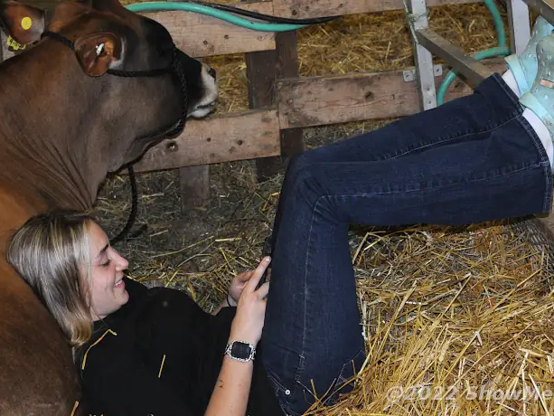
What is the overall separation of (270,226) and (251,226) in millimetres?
107

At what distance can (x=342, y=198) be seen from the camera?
287 centimetres

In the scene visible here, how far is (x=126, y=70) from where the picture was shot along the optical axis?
155 inches

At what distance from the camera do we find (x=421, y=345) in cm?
301

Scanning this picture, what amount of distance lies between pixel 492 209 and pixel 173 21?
224cm

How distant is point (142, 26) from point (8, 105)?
0.72 m

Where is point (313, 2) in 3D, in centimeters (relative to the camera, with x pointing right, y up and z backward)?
(19, 107, -460)

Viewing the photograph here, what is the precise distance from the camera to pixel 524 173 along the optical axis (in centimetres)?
286

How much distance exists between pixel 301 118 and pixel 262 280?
1.70 meters

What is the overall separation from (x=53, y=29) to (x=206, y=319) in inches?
61.7

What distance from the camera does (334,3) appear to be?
182 inches

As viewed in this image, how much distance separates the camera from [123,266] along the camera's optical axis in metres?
3.10

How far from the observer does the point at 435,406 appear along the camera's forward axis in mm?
2847

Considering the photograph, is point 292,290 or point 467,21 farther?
point 467,21

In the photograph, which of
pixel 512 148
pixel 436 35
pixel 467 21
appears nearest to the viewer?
pixel 512 148

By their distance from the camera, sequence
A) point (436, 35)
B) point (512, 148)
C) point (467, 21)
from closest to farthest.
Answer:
point (512, 148), point (436, 35), point (467, 21)

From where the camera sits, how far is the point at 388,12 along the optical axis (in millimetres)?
6417

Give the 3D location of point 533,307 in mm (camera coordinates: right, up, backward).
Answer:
(885, -345, -3076)

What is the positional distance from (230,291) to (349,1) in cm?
194

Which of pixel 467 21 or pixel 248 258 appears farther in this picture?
pixel 467 21

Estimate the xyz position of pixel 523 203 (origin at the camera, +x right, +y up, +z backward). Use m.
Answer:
(0.81, 0.01, -2.91)

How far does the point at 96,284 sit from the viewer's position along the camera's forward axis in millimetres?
3022

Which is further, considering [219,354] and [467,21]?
[467,21]
